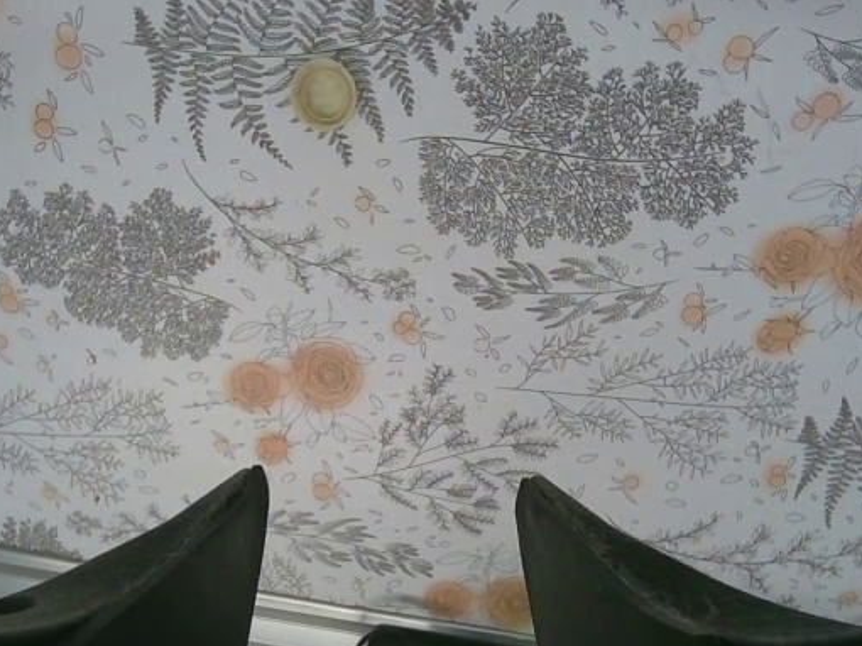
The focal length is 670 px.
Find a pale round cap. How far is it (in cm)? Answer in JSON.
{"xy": [323, 90], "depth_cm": 31.2}
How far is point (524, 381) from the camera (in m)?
0.356
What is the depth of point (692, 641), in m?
0.061
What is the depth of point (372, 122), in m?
0.316
